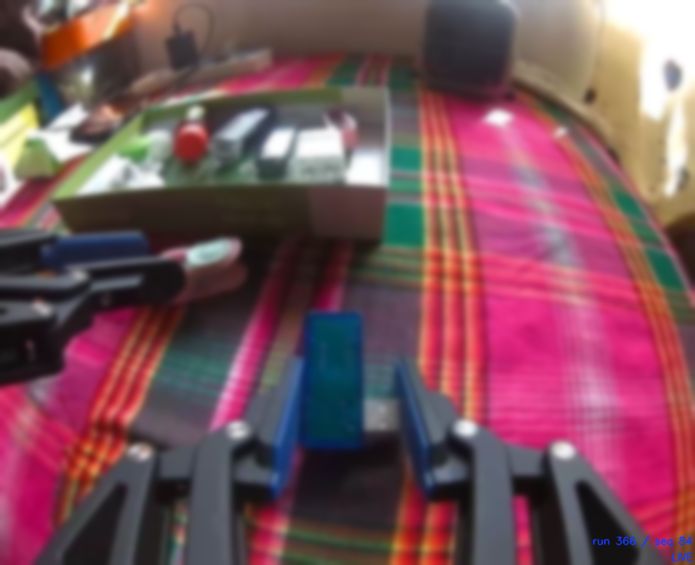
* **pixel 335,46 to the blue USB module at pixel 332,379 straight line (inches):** 22.7
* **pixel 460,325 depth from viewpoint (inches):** 5.6
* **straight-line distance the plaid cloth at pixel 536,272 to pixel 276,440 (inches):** 6.1
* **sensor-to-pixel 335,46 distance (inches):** 18.8
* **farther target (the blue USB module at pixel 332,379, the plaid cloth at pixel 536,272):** plaid cloth
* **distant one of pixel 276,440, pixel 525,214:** pixel 525,214
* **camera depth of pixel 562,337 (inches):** 5.3
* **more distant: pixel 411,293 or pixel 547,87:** pixel 547,87
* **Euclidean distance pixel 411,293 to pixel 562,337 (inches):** 3.1
